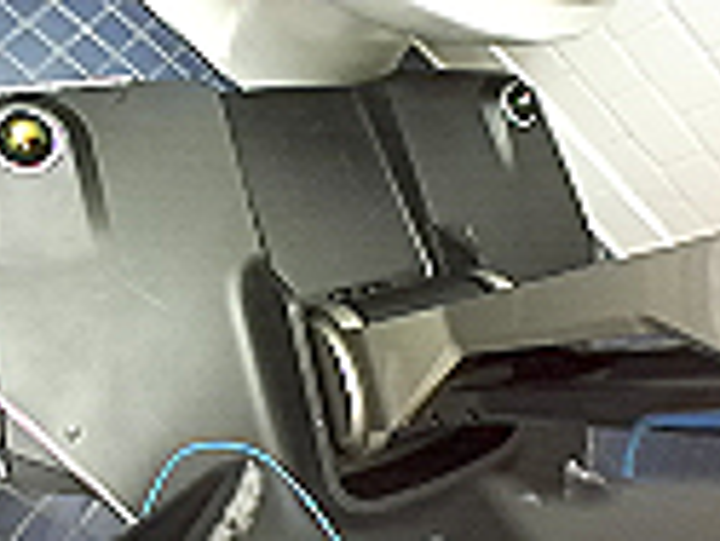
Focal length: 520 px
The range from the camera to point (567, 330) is 9.4 inches.
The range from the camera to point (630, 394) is 9.3 inches.
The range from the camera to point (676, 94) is 32.7 inches.
